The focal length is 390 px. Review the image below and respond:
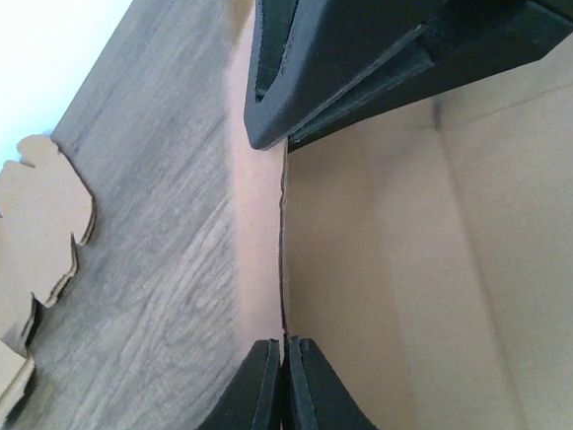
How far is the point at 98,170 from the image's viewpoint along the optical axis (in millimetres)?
459

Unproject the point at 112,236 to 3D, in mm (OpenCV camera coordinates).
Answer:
(-185, 23, 407)

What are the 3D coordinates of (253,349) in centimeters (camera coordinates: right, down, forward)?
(-0.7, 3.0, 8.5)

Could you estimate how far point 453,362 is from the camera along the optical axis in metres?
0.191

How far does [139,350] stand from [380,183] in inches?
10.07

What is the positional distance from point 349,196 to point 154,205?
21.3 cm

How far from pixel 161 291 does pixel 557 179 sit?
0.301 m

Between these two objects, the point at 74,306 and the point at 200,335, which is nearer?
the point at 200,335

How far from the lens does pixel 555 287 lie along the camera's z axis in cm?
17.9

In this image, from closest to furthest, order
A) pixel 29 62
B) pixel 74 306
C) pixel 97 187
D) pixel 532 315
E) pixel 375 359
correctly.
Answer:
pixel 532 315 → pixel 375 359 → pixel 74 306 → pixel 97 187 → pixel 29 62

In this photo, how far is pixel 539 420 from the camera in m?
0.170

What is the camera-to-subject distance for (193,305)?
0.316 metres

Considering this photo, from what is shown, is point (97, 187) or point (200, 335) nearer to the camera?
point (200, 335)

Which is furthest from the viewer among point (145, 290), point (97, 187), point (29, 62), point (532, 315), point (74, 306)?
point (29, 62)

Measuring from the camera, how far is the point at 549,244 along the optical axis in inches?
7.20

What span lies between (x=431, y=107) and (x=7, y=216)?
0.581 metres

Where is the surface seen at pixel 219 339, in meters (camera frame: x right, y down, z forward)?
(-0.051, 0.095, 0.292)

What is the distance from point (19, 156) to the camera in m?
0.575

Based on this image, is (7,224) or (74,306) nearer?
(74,306)

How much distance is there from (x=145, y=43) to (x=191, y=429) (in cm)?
42.6

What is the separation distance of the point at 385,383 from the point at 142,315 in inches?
9.29

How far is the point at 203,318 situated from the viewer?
0.306m

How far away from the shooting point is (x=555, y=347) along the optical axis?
173mm
